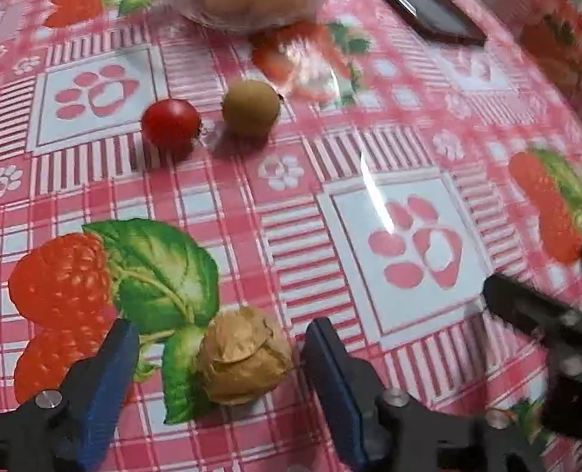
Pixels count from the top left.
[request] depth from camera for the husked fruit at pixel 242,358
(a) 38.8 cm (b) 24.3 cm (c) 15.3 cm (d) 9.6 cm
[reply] d
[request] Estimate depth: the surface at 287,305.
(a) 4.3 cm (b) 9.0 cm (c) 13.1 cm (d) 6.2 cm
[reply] c
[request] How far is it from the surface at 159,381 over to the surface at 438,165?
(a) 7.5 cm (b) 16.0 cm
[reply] b
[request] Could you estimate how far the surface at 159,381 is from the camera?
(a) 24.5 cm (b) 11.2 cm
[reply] b
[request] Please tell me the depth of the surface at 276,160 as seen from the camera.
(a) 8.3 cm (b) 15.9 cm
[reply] b
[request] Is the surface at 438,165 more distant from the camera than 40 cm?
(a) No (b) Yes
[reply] a
